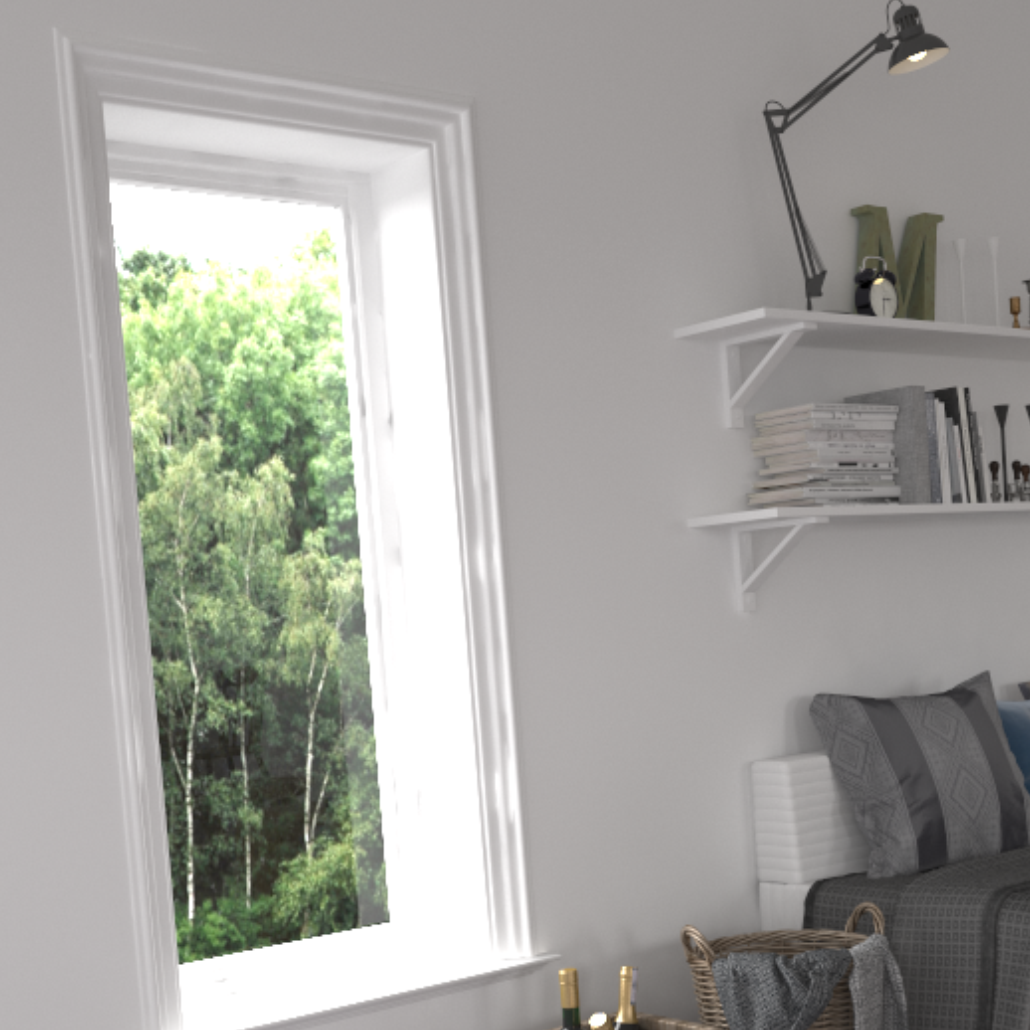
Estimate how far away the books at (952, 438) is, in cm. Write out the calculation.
Endpoints: (948, 387), (962, 501)
Actual size ≈ 27.4 cm
Apparent size = √((962 − 948)² + (501 − 387)²) = 115 px
Focal length ≈ 1760 px
Depth = focal length × actual size ÷ apparent size = 1760 × 27.4 ÷ 115 = 419.3 cm
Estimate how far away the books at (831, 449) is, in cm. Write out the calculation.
Endpoints: (752, 450), (892, 450)
Actual size ≈ 32.0 cm
Apparent size = 892 − 752 = 140 px
Depth = focal length × actual size ÷ apparent size = 1760 × 32.0 ÷ 140 = 402.3 cm
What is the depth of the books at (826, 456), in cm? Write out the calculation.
Endpoints: (758, 456), (894, 455)
Actual size ≈ 30.9 cm
Apparent size = √((894 − 758)² + (456 − 455)²) = 136 px
Depth = focal length × actual size ÷ apparent size = 1760 × 30.9 ÷ 136 = 399.9 cm
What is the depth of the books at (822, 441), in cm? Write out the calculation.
Endpoints: (752, 444), (893, 437)
Actual size ≈ 32.3 cm
Apparent size = √((893 − 752)² + (444 − 437)²) = 141 px
Depth = focal length × actual size ÷ apparent size = 1760 × 32.3 ÷ 141 = 403.2 cm
